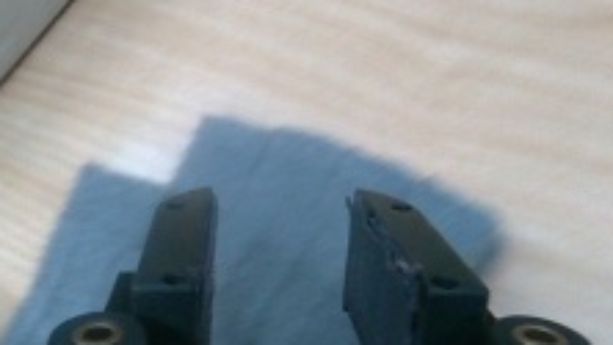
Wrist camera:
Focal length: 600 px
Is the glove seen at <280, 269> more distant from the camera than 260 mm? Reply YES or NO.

NO

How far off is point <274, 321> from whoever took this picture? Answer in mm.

about 164 mm

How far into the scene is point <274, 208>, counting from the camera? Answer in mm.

about 192 mm

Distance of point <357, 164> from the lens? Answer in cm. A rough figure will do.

about 20 cm

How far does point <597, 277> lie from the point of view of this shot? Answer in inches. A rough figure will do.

about 7 in

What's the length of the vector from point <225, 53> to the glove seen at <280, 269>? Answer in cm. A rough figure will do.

about 10 cm

